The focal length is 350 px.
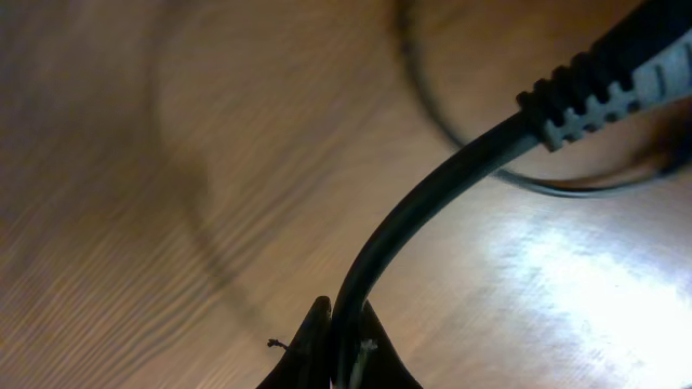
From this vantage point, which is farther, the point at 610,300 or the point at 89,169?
the point at 610,300

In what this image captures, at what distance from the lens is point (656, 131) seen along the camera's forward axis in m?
0.184

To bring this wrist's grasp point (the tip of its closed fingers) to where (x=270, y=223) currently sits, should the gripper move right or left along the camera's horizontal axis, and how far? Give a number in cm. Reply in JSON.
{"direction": "left", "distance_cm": 3.7}

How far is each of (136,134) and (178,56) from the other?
1.71 inches

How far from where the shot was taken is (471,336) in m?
0.194

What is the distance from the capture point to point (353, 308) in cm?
7.9

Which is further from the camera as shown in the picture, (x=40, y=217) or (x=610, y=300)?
(x=610, y=300)

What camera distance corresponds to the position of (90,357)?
0.185 meters

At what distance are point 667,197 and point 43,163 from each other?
32.5 centimetres

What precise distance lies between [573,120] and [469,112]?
0.124 metres

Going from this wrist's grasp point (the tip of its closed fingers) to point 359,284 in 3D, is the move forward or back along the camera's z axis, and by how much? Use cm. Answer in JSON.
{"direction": "back", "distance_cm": 1.8}

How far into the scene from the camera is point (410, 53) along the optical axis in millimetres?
173

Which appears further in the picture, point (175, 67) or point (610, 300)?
point (610, 300)

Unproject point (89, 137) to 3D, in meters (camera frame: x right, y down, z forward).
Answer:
(-0.125, -0.027, 0.171)

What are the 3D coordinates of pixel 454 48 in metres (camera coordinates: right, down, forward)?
(0.055, -0.072, 0.174)

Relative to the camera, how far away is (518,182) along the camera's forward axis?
0.604ft

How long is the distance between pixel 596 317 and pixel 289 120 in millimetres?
202

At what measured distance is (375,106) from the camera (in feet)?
0.576

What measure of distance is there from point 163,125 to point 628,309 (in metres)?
0.270

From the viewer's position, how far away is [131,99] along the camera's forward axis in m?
0.169

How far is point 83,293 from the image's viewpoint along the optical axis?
180 mm

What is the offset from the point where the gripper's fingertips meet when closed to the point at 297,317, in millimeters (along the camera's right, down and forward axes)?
(-24, 32, 93)

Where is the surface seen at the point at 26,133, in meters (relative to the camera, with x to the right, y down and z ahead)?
(-0.154, -0.029, 0.169)

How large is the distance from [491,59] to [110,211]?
20.6 centimetres

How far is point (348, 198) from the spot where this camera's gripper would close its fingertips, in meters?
0.092
